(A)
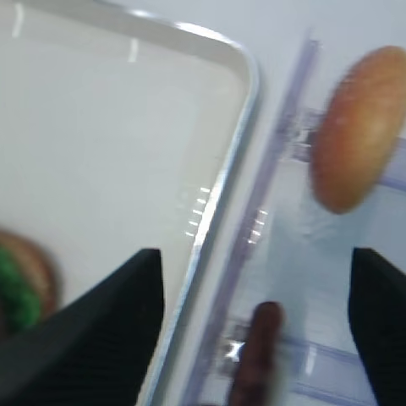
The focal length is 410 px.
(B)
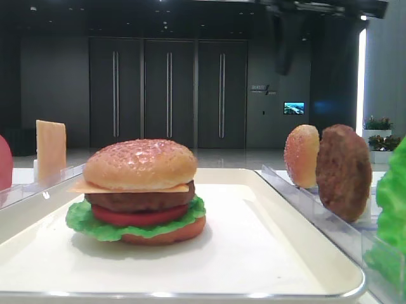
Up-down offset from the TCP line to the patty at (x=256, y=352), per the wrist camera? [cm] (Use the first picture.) down 11.4
